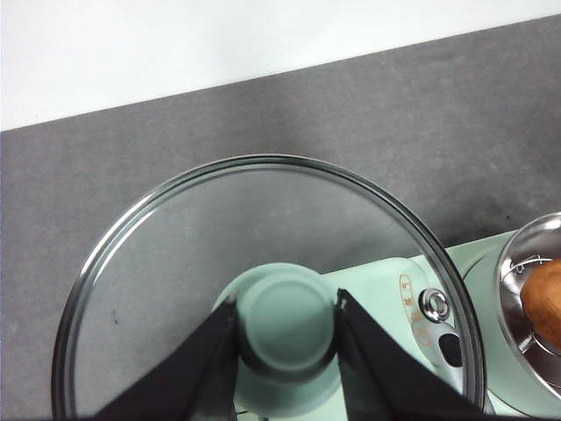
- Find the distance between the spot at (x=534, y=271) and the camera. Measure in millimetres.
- 323 millimetres, roughly.
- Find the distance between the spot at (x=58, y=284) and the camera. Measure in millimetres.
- 441 millimetres, roughly.
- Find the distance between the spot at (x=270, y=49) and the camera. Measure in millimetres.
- 530 millimetres, roughly.
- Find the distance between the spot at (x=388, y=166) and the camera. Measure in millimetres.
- 501 millimetres, roughly.
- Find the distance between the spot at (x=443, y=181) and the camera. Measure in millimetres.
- 493 millimetres, roughly.
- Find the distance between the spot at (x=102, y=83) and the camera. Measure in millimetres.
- 497 millimetres, roughly.
